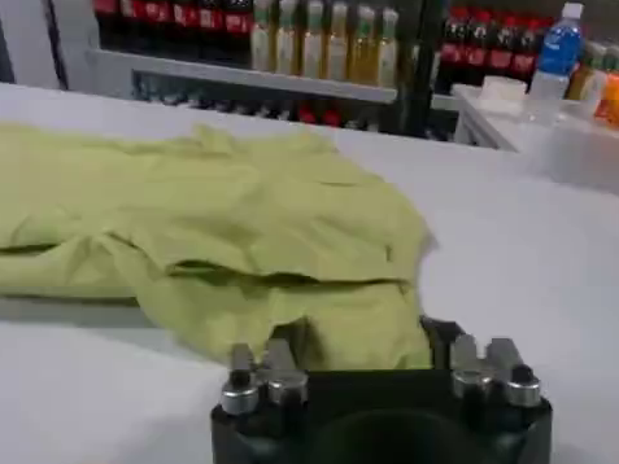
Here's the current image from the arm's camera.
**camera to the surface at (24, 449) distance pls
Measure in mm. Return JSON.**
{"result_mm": 173}

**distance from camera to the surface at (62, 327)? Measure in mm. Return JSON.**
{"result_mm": 233}

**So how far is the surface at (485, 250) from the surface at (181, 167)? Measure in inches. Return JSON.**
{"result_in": 11.2}

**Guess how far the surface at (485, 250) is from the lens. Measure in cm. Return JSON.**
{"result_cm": 33.5}

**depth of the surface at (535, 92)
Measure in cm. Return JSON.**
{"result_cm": 78.1}

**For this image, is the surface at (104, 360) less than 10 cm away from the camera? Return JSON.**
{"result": false}

